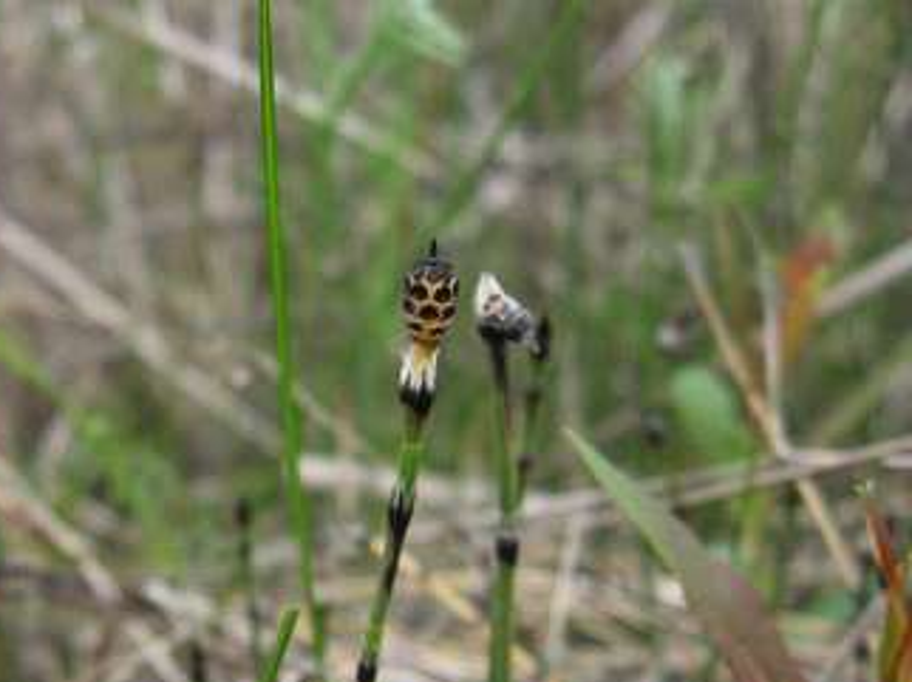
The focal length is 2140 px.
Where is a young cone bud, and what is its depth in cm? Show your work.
Position in the image: (426, 326)
Endpoints: (414, 408), (434, 241)
Apparent span = sqrt((434 - 414)^2 + (408 - 241)^2) = 168 px
Real span ≈ 1.4 cm
Depth = focal length * real span / apparent span = 2140 * 1.4 / 168 = 17.8 cm
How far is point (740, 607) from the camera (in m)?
0.23
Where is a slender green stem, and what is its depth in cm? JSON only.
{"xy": [386, 581], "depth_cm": 19.6}
